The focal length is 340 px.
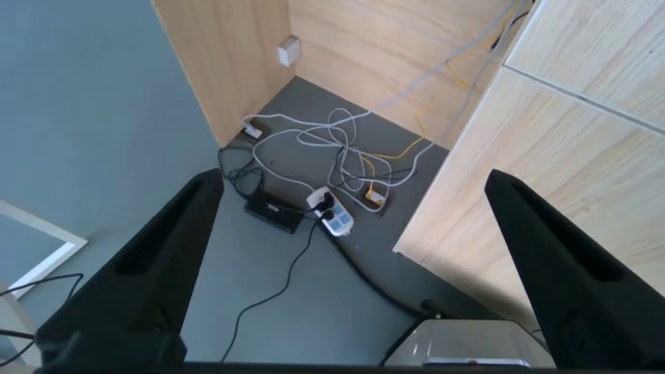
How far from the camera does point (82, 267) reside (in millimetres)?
1002

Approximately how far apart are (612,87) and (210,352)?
3.229 feet

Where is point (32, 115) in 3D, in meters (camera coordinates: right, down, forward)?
(-1.098, -0.278, 1.261)

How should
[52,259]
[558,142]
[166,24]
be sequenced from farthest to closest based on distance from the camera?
1. [52,259]
2. [166,24]
3. [558,142]

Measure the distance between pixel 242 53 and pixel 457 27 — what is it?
622 millimetres

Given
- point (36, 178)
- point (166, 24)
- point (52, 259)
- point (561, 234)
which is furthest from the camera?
point (36, 178)

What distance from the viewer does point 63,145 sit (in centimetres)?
120.1

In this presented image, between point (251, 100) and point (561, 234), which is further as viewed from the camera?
point (251, 100)

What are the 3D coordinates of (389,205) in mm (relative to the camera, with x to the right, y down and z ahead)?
(188, 45, 1116)

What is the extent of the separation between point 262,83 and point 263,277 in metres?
0.66

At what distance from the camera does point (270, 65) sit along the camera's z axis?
1.19m

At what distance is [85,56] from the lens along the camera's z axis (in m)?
1.41

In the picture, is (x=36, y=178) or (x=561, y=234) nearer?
(x=561, y=234)

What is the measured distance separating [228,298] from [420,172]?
0.72 m

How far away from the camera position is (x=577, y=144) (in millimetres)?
442

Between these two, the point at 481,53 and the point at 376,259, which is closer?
the point at 481,53

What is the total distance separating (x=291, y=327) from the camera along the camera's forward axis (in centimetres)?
94.2

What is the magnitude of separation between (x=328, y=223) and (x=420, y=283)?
0.32m

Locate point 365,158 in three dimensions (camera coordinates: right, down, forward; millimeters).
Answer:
(117, -113, 1184)

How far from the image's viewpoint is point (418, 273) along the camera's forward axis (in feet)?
3.34

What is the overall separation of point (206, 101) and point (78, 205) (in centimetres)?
53.8

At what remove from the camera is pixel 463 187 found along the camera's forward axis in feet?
2.06

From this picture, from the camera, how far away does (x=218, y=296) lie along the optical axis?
976 mm
